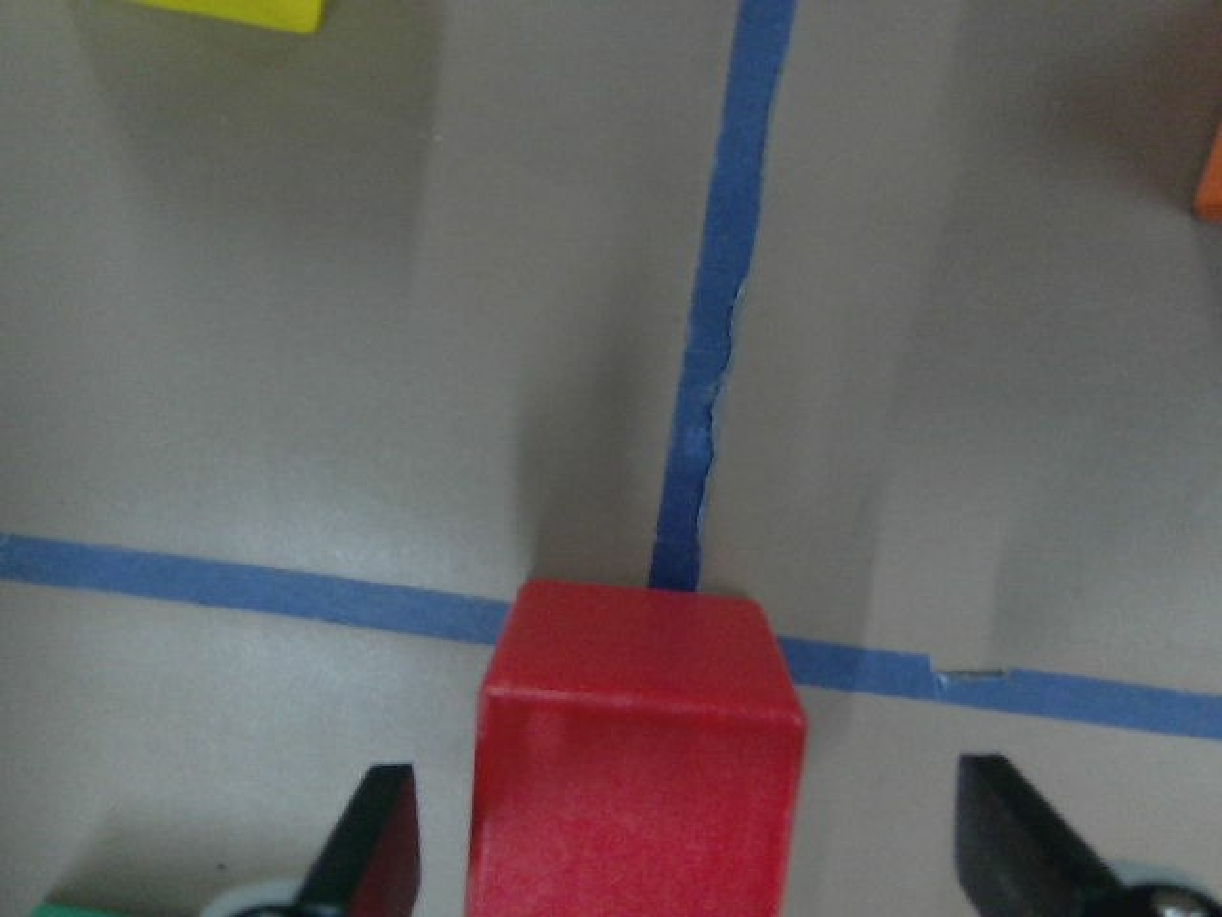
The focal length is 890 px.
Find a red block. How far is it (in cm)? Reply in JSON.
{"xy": [642, 725], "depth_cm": 13.1}
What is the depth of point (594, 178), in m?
0.163
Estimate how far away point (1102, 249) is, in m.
0.163
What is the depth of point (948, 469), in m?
0.172
